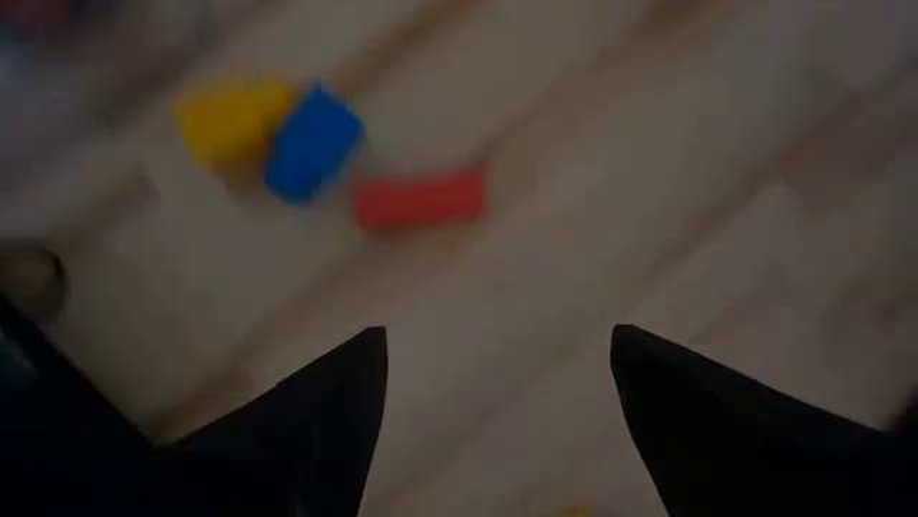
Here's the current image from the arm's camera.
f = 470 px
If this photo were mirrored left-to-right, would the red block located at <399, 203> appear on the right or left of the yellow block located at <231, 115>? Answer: Left.
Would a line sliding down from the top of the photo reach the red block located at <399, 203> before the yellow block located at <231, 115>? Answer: No.
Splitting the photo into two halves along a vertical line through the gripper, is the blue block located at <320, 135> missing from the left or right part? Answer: Right.
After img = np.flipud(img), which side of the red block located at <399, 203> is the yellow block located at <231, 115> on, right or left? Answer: Left.
